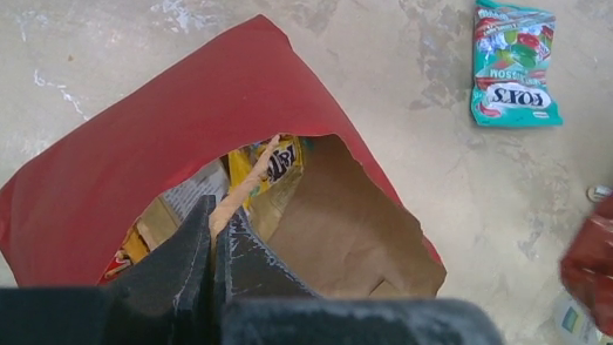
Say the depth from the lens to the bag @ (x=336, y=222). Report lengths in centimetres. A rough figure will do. Maybe 45 centimetres.
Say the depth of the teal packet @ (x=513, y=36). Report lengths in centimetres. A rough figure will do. Maybe 60 centimetres.
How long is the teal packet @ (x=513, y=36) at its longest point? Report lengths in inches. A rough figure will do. That's around 7 inches.
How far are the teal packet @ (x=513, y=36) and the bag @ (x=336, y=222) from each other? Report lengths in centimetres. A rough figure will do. I'd say 37 centimetres.
